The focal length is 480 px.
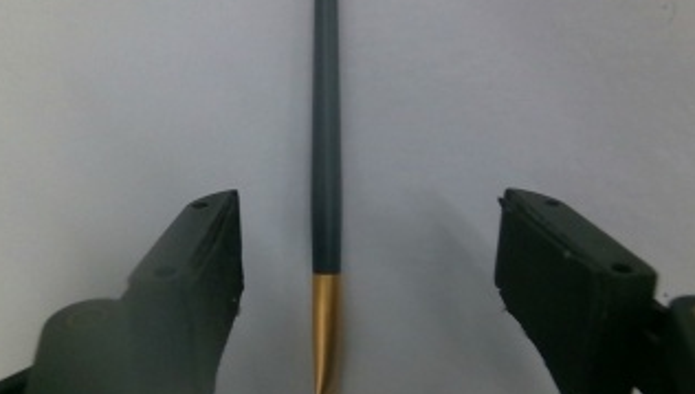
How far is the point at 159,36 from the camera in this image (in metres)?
0.13

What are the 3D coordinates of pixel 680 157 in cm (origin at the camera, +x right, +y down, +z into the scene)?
(9.1, -1.1, 13.4)

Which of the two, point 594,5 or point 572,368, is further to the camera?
point 594,5

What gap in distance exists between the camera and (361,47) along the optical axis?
0.13 metres

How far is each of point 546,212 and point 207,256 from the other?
60mm

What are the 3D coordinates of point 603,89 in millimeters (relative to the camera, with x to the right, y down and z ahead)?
(71, -30, 134)

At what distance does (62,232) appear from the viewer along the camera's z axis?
131 millimetres

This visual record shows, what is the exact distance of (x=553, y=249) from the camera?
0.260ft

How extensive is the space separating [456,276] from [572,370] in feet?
0.19

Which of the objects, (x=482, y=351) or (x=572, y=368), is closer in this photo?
(x=572, y=368)

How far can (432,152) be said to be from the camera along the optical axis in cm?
13.3

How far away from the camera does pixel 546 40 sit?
134 millimetres

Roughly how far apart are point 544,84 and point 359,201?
60 millimetres

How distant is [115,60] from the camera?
13.1 cm

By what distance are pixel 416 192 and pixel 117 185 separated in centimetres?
8.3

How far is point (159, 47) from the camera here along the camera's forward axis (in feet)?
0.43

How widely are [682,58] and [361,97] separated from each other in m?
0.09

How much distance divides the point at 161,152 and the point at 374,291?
2.78 inches

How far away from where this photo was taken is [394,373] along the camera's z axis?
130 mm

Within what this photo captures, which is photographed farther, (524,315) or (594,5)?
(594,5)

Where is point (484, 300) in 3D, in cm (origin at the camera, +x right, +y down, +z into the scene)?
(3.7, 2.8, 13.1)
